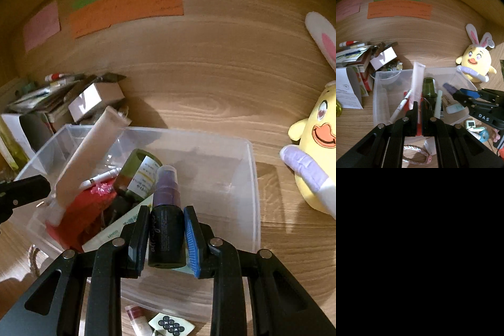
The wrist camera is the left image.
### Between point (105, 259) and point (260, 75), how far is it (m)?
about 0.274m

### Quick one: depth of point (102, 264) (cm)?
about 6.0cm

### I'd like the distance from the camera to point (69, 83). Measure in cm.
about 21.3cm

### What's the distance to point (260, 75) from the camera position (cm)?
about 18.7cm

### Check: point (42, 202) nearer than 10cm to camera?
no

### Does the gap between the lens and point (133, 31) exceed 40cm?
no

